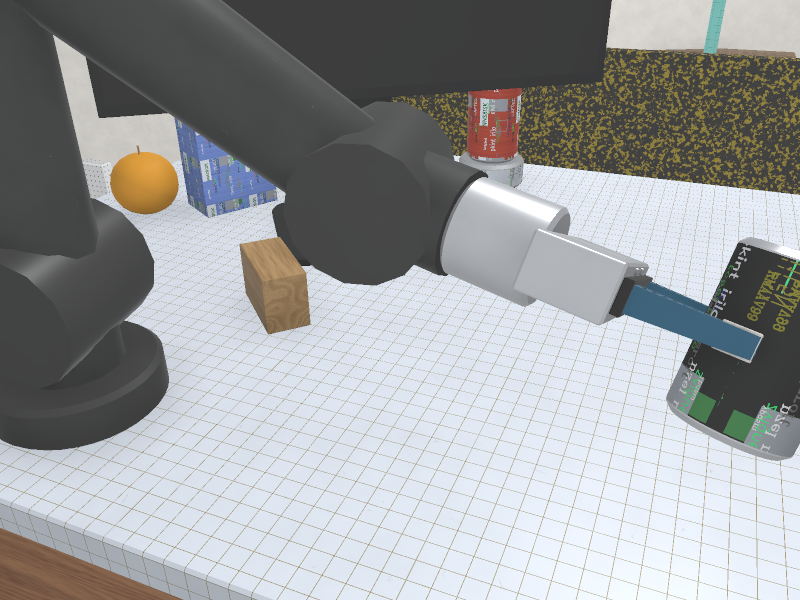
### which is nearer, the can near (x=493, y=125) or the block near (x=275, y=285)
the block

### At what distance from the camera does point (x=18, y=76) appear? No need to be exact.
42 centimeters

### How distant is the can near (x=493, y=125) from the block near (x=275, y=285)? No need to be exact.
42 centimeters

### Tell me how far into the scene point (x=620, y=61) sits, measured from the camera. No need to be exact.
99 centimeters

